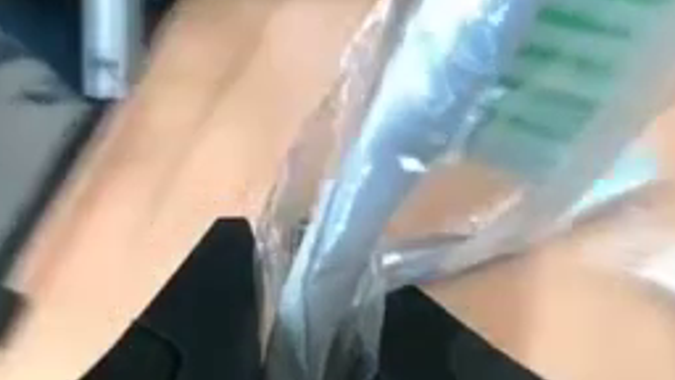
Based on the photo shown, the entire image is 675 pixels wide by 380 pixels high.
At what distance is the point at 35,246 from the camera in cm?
40.1

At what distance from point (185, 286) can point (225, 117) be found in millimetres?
346

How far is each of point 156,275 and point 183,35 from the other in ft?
0.565

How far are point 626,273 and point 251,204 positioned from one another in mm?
152

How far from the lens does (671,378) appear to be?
28.6cm

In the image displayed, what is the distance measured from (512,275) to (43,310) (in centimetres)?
19.9

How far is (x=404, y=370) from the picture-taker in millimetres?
70

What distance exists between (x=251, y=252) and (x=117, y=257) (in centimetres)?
30.3

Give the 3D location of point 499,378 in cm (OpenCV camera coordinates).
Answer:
(1.2, 1.4, 7.0)

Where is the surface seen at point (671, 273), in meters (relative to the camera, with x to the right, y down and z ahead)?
(0.107, 0.026, 0.305)

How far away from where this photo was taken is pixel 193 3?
0.506 m

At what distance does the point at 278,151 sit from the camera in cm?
39.8

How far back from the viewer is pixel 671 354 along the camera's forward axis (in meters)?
0.291

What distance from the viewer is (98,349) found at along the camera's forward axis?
1.148ft

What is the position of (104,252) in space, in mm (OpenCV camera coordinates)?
(-108, 29, 386)

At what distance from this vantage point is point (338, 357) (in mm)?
79

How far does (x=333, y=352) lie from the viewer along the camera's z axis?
0.264 feet
